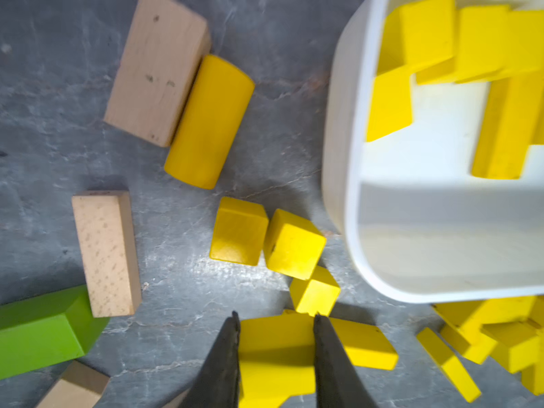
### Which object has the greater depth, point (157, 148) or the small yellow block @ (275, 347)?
point (157, 148)

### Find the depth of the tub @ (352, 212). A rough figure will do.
4 in

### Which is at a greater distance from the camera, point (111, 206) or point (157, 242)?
point (157, 242)

